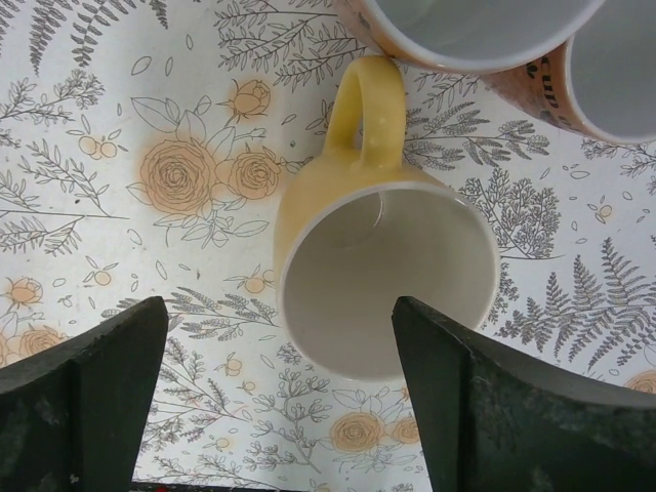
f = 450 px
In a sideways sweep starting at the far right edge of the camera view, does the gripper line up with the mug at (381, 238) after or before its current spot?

Before.

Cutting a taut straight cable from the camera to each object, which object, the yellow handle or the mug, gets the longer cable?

The mug.

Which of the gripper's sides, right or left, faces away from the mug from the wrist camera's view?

Left.

